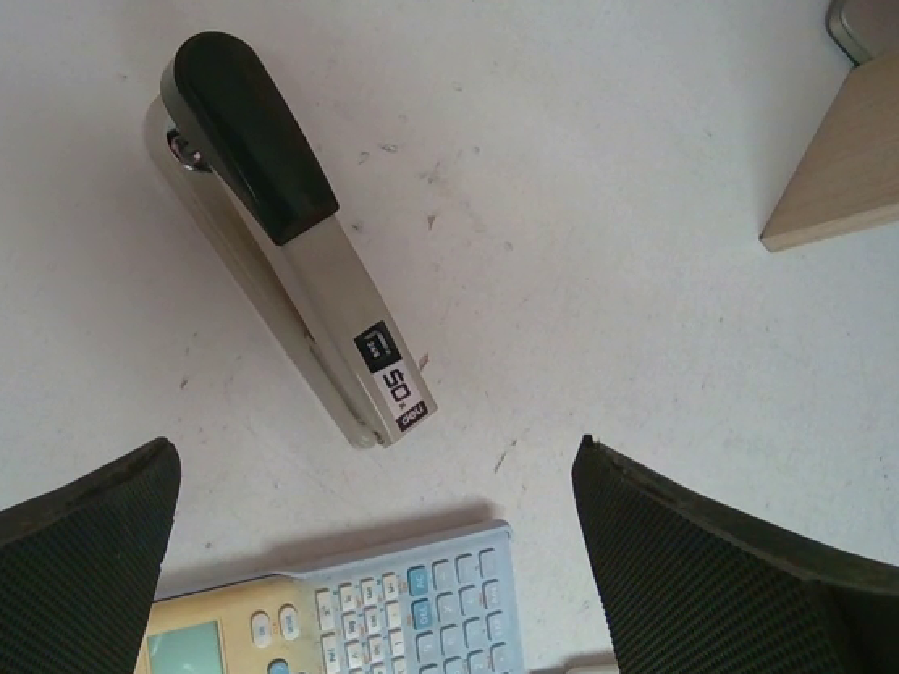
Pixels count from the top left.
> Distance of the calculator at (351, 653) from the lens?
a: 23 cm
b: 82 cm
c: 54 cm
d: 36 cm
a
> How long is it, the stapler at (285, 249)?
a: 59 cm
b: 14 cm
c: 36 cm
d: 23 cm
b
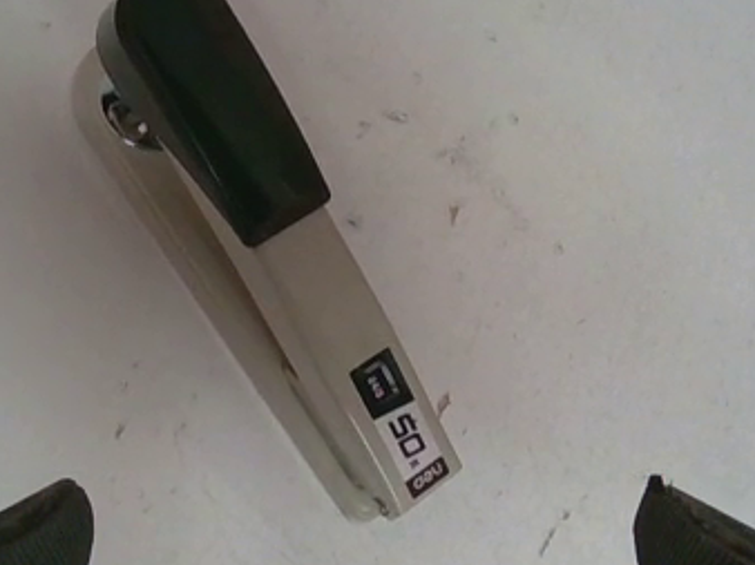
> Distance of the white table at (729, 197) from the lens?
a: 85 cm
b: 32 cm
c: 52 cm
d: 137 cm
b
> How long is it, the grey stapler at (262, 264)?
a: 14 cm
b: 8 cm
a
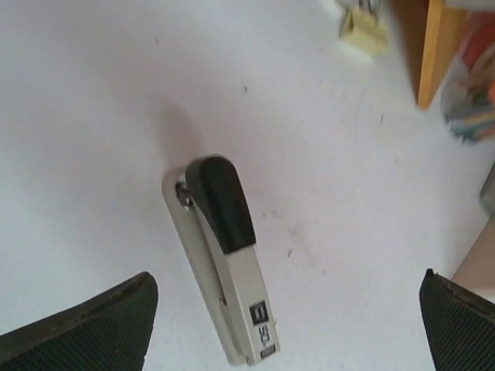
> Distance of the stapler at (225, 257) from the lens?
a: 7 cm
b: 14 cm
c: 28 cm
c
